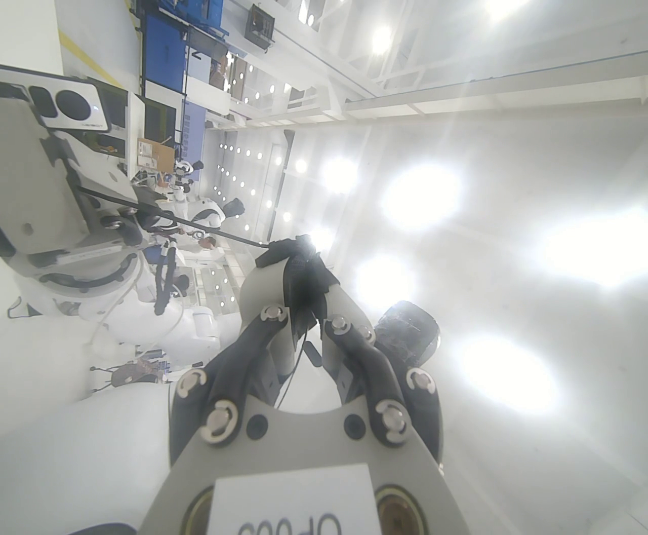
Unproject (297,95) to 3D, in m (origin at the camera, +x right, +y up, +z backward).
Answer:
(-0.338, 4.032, -5.353)

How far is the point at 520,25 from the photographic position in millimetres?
2805

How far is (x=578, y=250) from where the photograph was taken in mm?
2458

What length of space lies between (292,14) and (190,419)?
20.166 feet

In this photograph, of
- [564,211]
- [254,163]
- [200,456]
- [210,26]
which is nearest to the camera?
[200,456]

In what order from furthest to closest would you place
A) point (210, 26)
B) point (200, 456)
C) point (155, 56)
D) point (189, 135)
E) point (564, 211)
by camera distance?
1. point (189, 135)
2. point (155, 56)
3. point (210, 26)
4. point (564, 211)
5. point (200, 456)

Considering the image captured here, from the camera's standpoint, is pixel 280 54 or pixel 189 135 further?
pixel 189 135

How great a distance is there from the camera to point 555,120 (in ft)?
8.602

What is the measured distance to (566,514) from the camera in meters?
2.720

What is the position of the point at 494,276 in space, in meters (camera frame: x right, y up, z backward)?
(2.470, -0.150, -3.044)

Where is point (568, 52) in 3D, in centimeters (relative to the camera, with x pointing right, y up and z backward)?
(287.2, 238.0, -251.6)

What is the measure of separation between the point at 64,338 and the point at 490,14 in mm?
6338

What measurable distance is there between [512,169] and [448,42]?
2253 mm

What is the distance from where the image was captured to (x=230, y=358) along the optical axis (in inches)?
3.07

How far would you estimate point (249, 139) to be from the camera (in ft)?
22.491

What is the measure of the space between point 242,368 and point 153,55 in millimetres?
6502

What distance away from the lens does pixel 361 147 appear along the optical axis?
4.691m

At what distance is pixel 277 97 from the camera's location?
5.806 meters

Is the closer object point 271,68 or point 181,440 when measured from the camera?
point 181,440

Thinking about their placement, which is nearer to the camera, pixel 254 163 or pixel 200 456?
pixel 200 456

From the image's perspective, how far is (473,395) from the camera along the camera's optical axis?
130.90 inches

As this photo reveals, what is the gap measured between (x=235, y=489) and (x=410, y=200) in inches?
173.84

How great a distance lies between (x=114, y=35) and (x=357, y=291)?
543.6 centimetres
